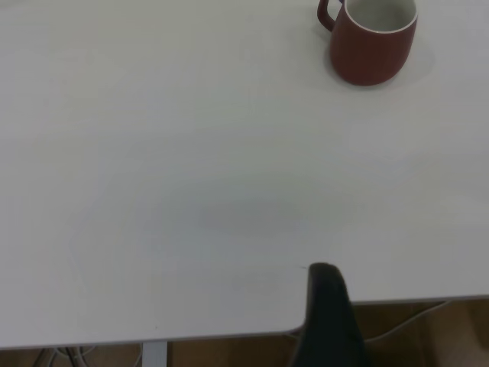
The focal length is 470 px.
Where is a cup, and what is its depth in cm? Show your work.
Location: (372, 38)
Edges: (330, 43), (412, 43)
Span in the image = 412 - 330 = 82 px
Actual span ≈ 9.2 cm
Distance = focal length · actual span / span in the image = 470 · 9.2 / 82 = 52.7 cm
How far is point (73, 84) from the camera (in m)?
0.579
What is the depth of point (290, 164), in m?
0.530
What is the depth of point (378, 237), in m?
0.492
